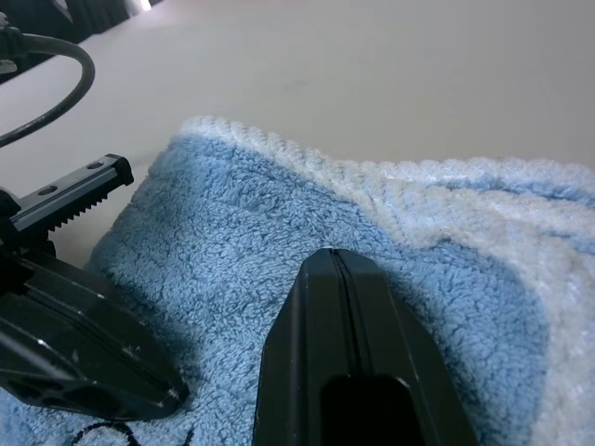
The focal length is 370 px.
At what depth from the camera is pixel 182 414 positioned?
0.089m

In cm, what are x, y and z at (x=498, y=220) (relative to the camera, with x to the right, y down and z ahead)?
(4.9, 0.0, 8.7)

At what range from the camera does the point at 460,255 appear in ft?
0.275

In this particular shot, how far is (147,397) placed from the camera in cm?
8.7

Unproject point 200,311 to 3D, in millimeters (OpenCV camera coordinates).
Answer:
(-26, 25, 102)

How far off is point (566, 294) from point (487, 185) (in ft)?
0.124

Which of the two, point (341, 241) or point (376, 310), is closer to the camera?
point (376, 310)

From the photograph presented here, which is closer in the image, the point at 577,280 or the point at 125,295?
the point at 577,280

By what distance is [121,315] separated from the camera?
0.098 meters

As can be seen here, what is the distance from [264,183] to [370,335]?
0.210ft

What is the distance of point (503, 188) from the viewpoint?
0.320 ft

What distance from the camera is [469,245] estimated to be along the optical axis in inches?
3.29

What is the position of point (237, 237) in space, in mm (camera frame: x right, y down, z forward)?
(-16, 5, 110)

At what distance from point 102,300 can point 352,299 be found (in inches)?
2.75

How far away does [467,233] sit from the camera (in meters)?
0.085

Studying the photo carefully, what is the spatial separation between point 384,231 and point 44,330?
3.59 inches

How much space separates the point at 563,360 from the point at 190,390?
0.263 feet

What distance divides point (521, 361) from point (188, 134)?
5.16 inches

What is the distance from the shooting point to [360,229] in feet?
0.328

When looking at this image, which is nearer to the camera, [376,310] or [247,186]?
[376,310]

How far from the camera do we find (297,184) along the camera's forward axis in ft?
0.365
